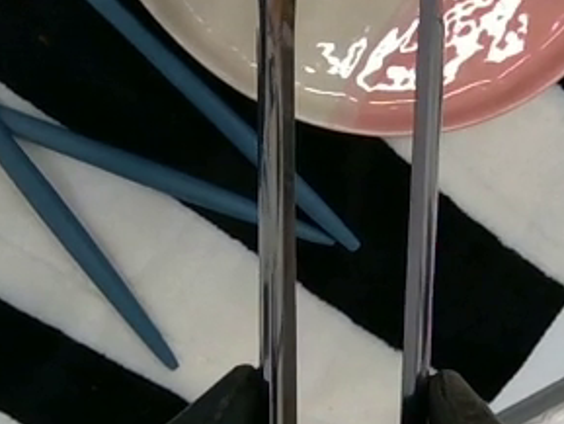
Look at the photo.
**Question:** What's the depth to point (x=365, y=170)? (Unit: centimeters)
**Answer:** About 27.3 centimeters.

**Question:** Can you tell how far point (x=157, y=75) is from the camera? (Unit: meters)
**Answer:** It's 0.247 meters away.

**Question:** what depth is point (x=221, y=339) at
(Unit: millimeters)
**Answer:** About 279 millimeters.

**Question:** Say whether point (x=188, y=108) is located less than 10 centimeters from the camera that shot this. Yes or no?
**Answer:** No.

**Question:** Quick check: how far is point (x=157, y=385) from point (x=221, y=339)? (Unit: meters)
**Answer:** Best guess: 0.028 meters.

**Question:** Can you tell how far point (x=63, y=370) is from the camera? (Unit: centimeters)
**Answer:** Depth: 26.5 centimeters.

